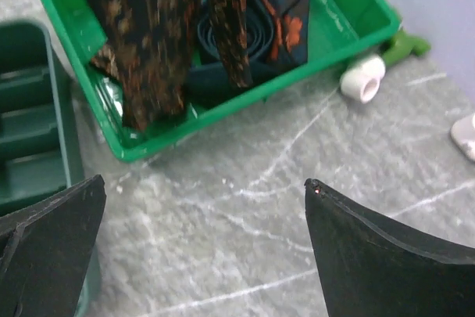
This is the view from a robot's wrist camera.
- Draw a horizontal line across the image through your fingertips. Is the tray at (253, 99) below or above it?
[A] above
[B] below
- [A] above
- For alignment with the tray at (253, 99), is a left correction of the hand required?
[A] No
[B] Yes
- [A] No
